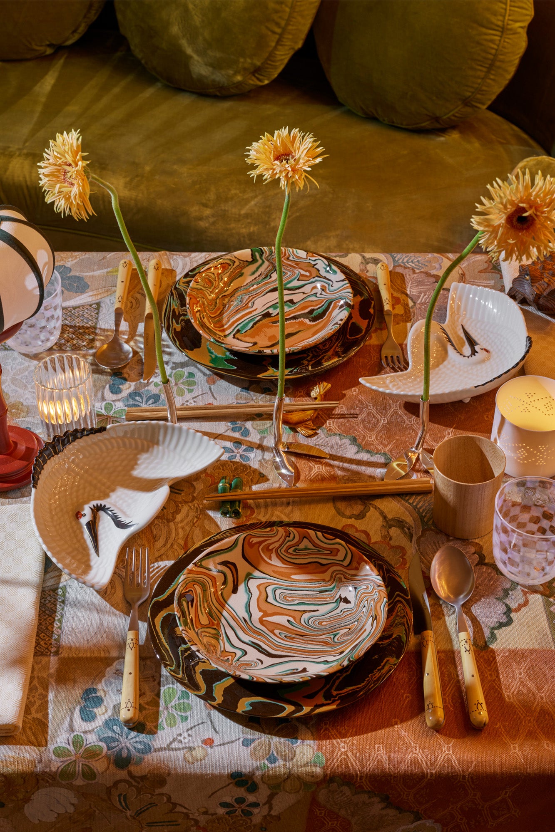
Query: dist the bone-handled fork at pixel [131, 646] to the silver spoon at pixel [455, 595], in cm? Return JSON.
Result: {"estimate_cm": 33.2}
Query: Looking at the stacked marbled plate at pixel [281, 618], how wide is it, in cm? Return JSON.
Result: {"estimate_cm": 25.8}
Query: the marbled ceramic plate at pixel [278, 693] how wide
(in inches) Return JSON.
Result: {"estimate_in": 9.5}
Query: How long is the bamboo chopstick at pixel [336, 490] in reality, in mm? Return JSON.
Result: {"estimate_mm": 254}
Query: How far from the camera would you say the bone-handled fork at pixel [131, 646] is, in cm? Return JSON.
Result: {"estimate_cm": 111.8}
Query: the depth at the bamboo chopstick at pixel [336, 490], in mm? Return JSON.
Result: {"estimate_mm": 1282}
